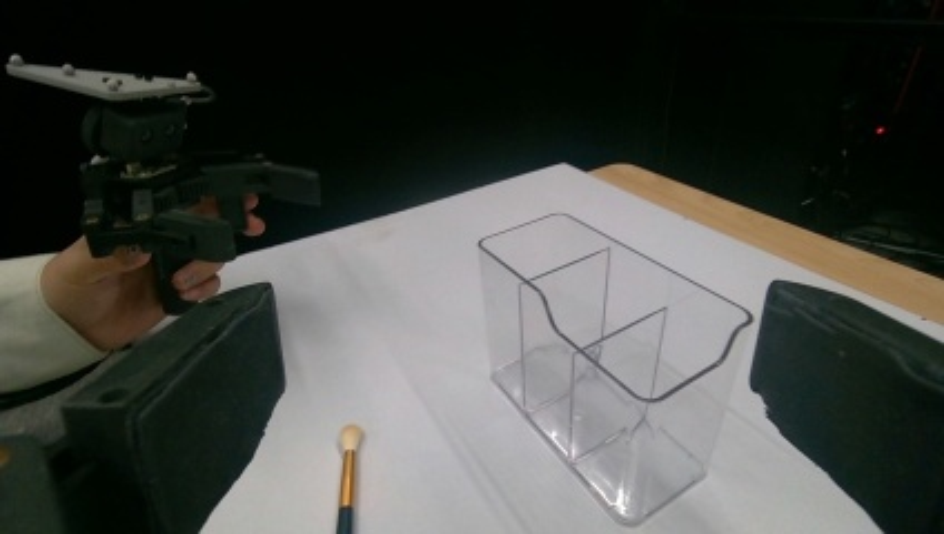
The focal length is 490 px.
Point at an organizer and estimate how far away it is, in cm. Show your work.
Position in the image: (615, 348)
Edges: (485, 310), (715, 433)
Apparent size = sqrt((715 - 485)^2 + (433 - 310)^2) = 261 px
Actual size ≈ 13.2 cm
Depth = focal length * actual size / apparent size = 490 * 13.2 / 261 = 24.8 cm
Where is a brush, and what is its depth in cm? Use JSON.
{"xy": [352, 432], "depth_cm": 28.3}
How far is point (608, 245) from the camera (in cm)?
26.2
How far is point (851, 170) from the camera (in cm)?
161.2
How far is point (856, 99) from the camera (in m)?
1.548
